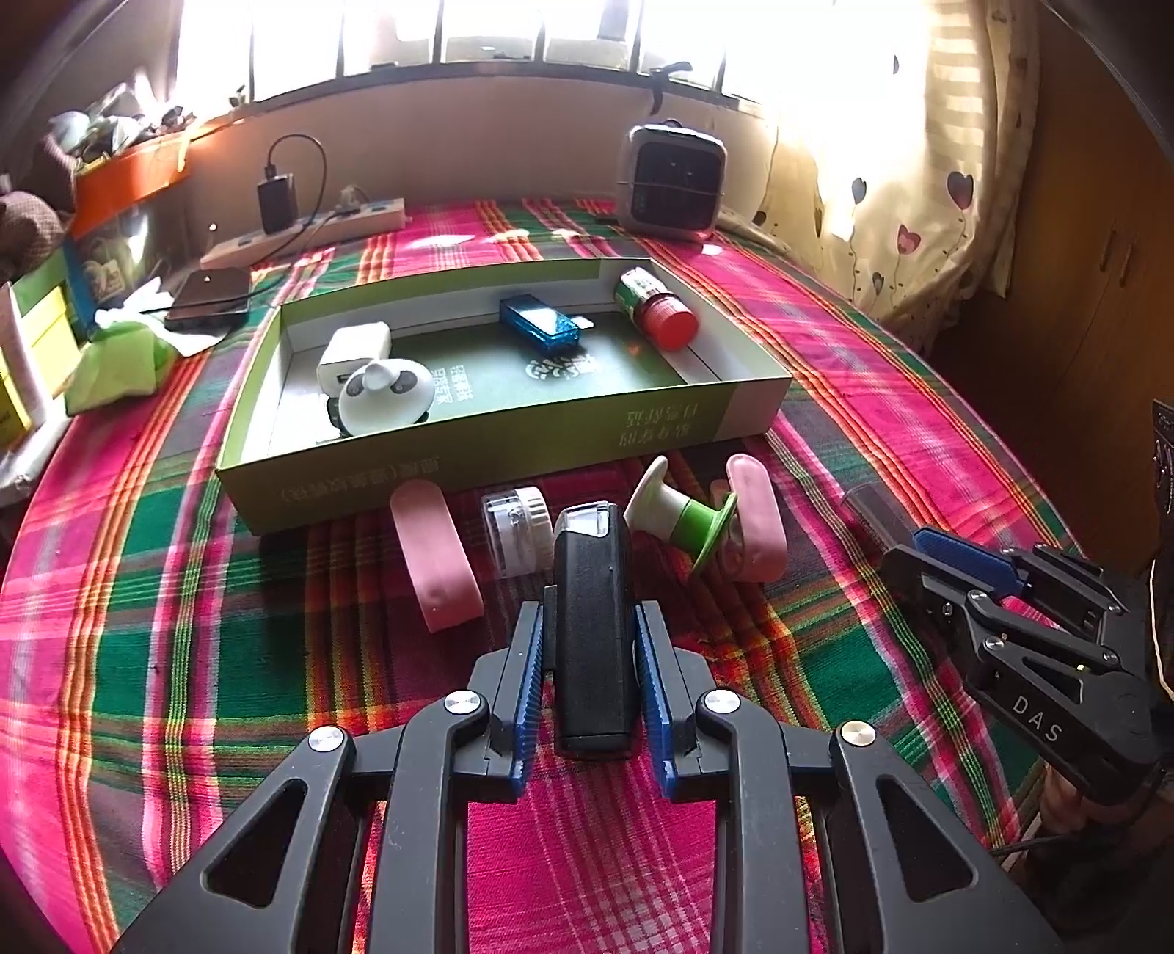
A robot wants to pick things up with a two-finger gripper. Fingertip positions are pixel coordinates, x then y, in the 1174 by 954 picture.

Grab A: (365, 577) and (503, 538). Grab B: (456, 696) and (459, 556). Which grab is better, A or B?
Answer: A

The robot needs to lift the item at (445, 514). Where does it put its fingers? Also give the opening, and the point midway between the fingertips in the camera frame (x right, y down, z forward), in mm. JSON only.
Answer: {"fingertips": [[379, 585], [493, 549]], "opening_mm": 40, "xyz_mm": [-49, 22, 141]}

